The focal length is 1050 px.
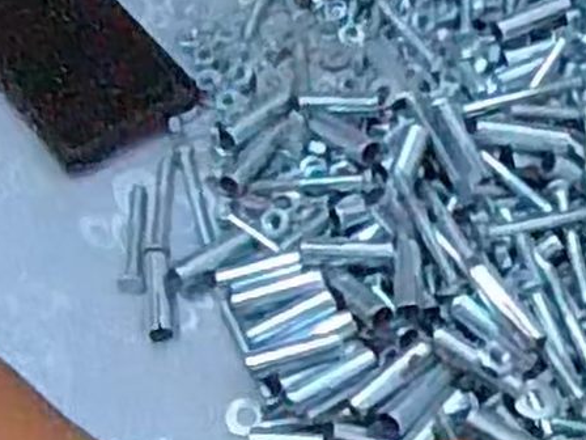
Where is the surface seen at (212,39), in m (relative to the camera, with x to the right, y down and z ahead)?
(-0.041, -0.091, 0.533)

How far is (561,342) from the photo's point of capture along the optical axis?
421 millimetres

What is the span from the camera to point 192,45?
0.53 m

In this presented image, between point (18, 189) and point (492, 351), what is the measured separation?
0.736 feet

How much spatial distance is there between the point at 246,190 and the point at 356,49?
10.4 cm

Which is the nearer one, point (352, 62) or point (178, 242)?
point (178, 242)

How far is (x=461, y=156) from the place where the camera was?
1.496ft

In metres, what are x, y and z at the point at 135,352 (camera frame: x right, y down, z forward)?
(-0.066, 0.056, 0.440)

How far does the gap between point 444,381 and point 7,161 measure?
228 mm

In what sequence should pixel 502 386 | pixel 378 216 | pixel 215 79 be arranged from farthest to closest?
pixel 215 79
pixel 378 216
pixel 502 386

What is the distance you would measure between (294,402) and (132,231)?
0.11 m

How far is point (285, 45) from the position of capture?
52.7 centimetres

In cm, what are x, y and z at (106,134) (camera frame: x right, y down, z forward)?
(-8.9, -4.1, 49.8)

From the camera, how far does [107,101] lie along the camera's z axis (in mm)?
512

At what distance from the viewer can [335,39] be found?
533mm

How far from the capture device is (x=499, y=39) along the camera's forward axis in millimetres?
506

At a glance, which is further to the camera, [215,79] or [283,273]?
[215,79]

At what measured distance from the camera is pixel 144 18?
0.54m

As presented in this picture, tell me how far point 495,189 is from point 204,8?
7.36 inches

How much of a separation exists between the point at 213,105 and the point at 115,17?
7.6 cm

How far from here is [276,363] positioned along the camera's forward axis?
1.373 feet

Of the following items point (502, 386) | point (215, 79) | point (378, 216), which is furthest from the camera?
point (215, 79)
